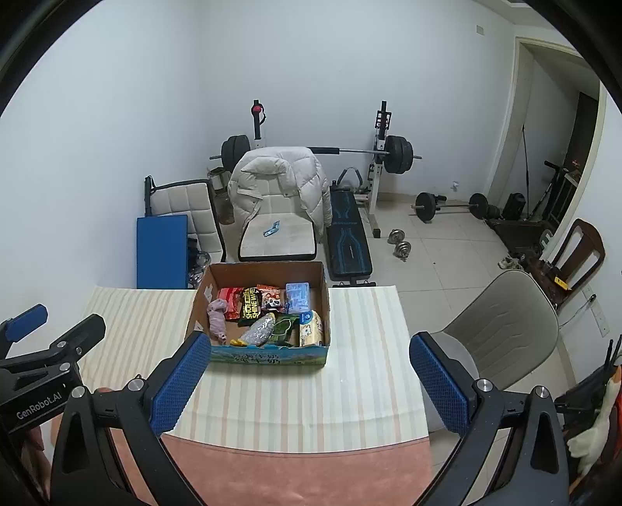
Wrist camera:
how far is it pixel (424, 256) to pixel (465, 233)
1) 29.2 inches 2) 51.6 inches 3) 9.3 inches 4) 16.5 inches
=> 1) 29.2 inches
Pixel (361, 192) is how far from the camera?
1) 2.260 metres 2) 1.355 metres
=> 1) 2.260 metres
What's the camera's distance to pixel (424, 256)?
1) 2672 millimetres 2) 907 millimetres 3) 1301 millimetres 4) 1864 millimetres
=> 4) 1864 millimetres
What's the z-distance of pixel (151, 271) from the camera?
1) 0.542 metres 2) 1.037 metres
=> 2) 1.037 metres
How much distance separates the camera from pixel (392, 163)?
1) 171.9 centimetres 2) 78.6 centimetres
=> 1) 171.9 centimetres
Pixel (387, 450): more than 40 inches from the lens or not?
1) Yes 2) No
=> 2) No
